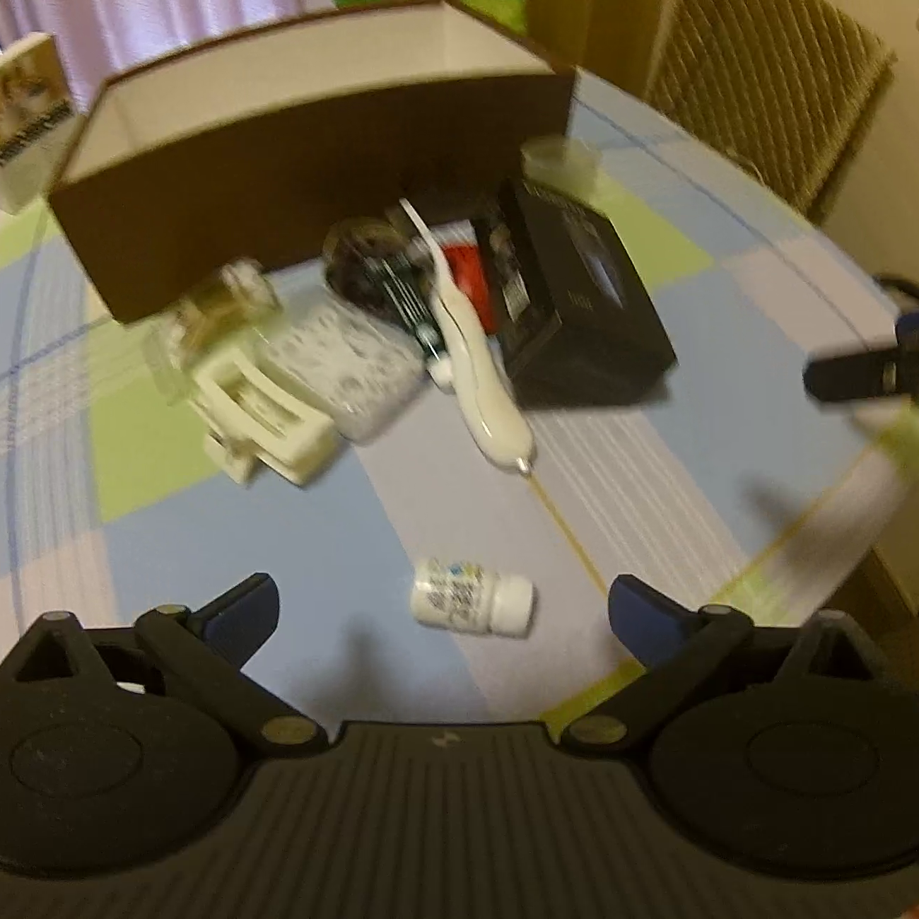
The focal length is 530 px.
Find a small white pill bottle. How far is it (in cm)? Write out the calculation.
Position in the image: (471, 598)
Edge pixels: (411, 588), (534, 611)
Size in pixels = √((534 - 411)² + (611 - 588)²) = 125 px
True size ≈ 5.1 cm
Distance = focal length × true size / size in pixels = 530 × 5.1 / 125 = 21.6 cm
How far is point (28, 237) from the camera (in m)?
0.391
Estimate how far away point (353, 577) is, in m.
0.233
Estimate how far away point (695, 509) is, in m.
0.248
